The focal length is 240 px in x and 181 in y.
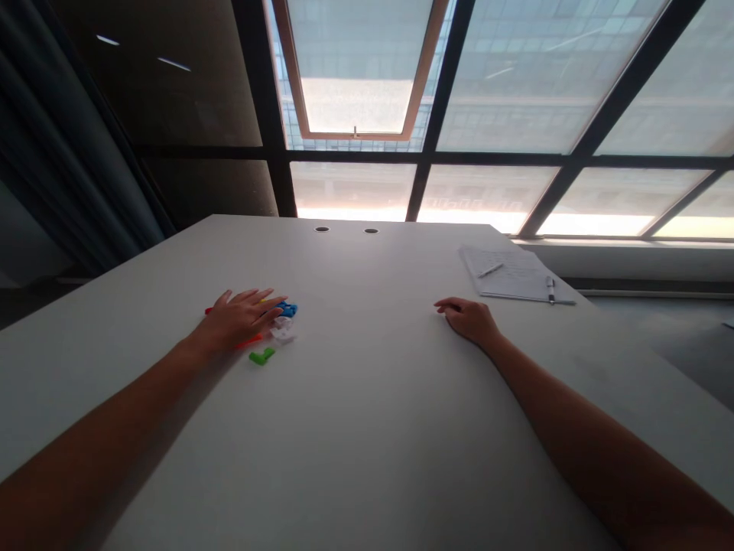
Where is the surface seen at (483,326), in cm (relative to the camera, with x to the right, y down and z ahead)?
(20.3, 12.0, 44.0)

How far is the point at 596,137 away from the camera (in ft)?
4.29

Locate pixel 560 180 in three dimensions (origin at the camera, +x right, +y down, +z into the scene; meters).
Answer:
(1.131, -0.749, 1.496)

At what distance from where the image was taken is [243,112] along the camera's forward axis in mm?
1131

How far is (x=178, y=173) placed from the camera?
136.1 cm

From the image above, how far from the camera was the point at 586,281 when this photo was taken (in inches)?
81.26

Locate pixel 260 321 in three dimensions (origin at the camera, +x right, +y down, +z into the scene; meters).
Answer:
(-0.187, 0.105, 0.403)

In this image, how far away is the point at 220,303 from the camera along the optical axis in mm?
421

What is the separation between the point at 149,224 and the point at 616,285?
3.50 meters

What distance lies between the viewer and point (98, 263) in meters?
1.64

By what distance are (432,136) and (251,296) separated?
1400mm

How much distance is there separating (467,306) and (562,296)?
0.32 metres

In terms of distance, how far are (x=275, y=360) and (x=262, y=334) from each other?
7.1 cm

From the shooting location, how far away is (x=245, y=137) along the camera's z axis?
1207 millimetres

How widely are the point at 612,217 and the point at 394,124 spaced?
175.0 cm

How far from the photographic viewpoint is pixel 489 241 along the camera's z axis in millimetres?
895

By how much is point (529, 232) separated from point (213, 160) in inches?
85.13

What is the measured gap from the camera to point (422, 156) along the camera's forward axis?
1303 mm
